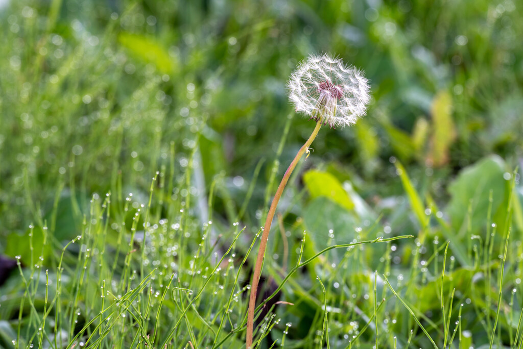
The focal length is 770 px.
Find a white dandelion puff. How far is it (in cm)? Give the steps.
Position in the image: (329, 90)
Opposite edges: (291, 74), (365, 107)
Apparent size = √((365 − 291)² + (107 − 74)²) = 81 px
Actual size ≈ 3.7 cm
Depth = focal length × actual size / apparent size = 770 × 3.7 / 81 = 35.2 cm
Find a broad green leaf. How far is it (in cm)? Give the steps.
Position in the image: (478, 194)
Opposite edges: (457, 231), (499, 157)
Apparent size = √((499 − 457)² + (231 − 157)²) = 85 px
Actual size ≈ 6.0 cm
Depth = focal length × actual size / apparent size = 770 × 6.0 / 85 = 54.4 cm
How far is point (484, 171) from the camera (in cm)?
54.7
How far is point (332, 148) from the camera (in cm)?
70.8
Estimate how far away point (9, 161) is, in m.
0.566
